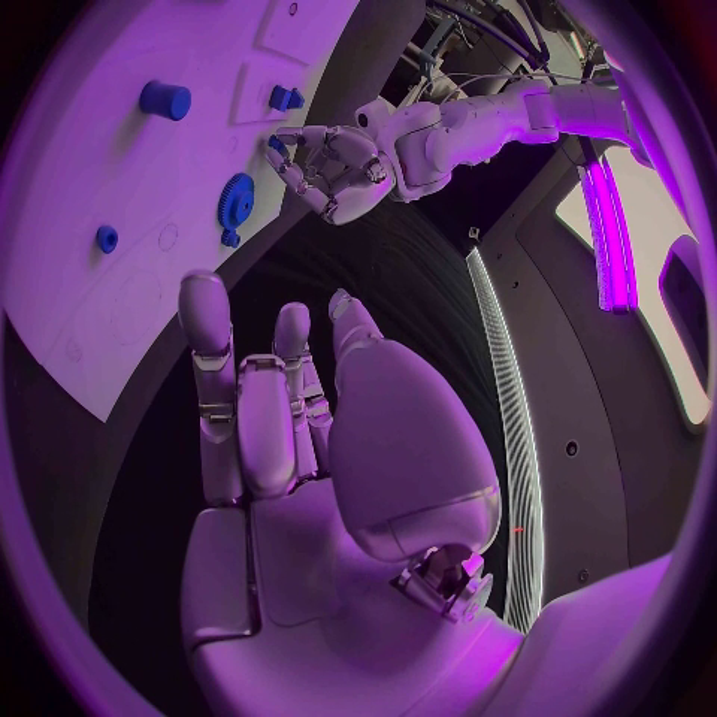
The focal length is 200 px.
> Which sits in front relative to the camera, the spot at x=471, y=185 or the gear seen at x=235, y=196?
the gear seen at x=235, y=196
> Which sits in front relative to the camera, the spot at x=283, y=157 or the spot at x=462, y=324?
the spot at x=283, y=157
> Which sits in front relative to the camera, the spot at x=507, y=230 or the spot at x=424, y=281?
the spot at x=424, y=281
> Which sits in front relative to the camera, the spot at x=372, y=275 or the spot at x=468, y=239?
the spot at x=372, y=275
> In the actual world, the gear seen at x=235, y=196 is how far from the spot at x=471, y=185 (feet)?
9.1 ft
